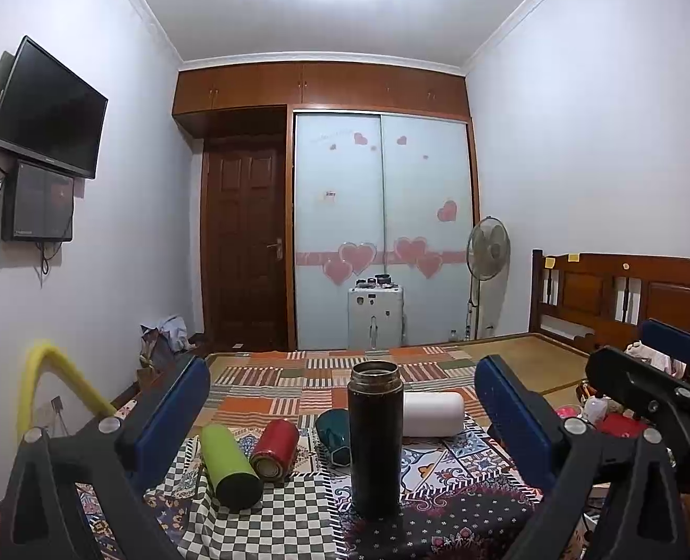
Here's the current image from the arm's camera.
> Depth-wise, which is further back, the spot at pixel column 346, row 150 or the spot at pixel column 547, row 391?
spot at pixel column 346, row 150
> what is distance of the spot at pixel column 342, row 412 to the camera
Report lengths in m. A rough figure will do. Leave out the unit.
0.5
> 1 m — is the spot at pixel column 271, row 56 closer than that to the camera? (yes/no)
No.
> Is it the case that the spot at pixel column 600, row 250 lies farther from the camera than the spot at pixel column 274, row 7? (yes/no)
No.
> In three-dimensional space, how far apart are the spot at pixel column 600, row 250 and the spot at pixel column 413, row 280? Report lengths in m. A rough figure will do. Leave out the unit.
1.5
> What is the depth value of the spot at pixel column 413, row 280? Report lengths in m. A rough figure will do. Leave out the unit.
2.5
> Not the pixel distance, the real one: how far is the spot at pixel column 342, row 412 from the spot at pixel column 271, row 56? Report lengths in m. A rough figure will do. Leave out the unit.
2.7
